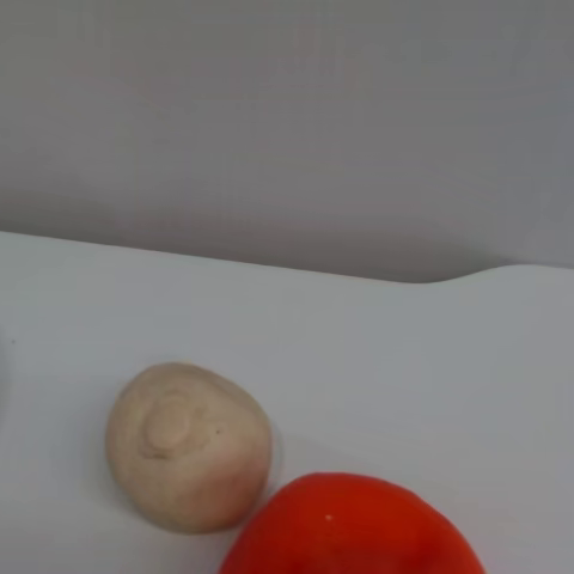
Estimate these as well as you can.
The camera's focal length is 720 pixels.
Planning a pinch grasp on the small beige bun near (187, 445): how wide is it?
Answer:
About 6.2 centimetres, judging by the image.
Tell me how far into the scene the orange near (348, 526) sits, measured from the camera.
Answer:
22.1 centimetres.
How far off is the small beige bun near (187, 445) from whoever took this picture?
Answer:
Maybe 24.7 centimetres.
